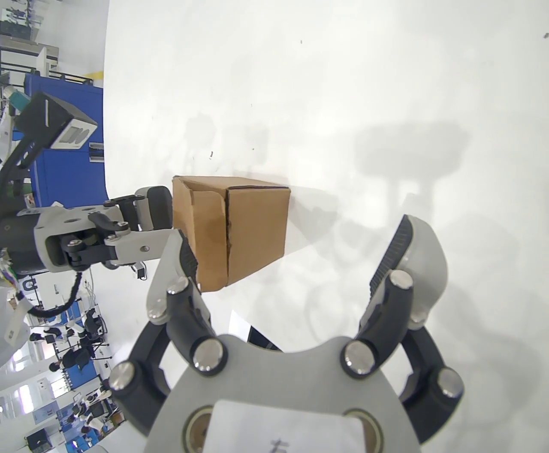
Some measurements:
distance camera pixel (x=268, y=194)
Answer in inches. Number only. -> 7.3
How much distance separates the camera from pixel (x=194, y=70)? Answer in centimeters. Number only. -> 27.6
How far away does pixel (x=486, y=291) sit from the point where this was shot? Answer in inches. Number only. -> 5.3
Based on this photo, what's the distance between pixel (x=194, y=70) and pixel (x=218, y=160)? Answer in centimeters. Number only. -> 13.4
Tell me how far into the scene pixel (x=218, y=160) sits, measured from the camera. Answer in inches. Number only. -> 10.7
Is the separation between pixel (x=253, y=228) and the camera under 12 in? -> yes
